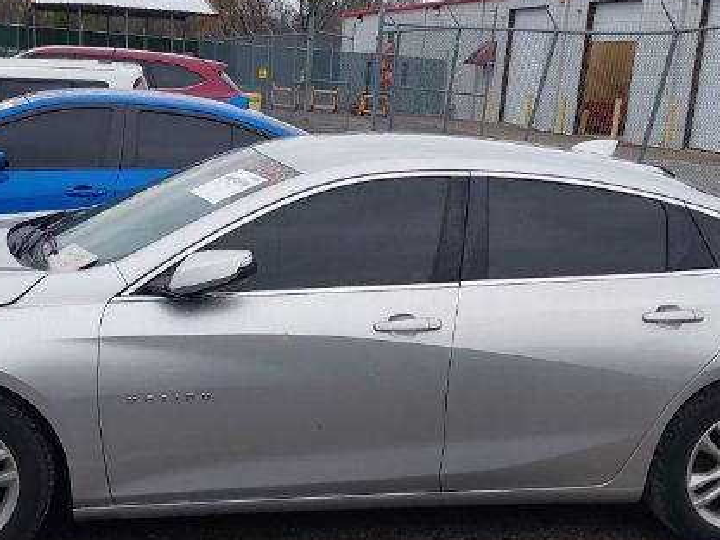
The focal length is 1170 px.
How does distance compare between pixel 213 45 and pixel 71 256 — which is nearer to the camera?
pixel 71 256

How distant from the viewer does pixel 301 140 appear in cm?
520

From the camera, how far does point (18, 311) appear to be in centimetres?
404

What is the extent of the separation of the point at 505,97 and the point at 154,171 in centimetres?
2887

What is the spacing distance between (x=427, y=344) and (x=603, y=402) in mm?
726

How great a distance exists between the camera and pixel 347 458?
422 centimetres

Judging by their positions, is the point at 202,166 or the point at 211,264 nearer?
the point at 211,264

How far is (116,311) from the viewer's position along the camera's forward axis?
13.3 ft

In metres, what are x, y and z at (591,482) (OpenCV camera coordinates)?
(0.89, 0.82, 4.49)

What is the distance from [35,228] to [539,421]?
235 cm

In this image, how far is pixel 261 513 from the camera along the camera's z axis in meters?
4.46

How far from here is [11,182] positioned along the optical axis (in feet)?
24.4

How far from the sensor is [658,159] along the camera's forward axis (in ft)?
64.2

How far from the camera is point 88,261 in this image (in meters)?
4.33

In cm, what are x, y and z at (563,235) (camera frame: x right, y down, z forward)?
(79, -13, 454)

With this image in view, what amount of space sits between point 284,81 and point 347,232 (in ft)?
84.6

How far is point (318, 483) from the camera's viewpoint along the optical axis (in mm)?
4231

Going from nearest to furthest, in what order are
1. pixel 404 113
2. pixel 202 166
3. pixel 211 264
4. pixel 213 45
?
pixel 211 264 → pixel 202 166 → pixel 404 113 → pixel 213 45

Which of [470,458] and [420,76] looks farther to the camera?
[420,76]

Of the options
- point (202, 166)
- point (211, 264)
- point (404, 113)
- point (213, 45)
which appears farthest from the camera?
point (213, 45)

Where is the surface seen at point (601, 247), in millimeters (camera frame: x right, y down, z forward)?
(936, -86, 4561)

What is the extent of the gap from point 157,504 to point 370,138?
5.97ft

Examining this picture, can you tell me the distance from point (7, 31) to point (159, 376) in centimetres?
4032
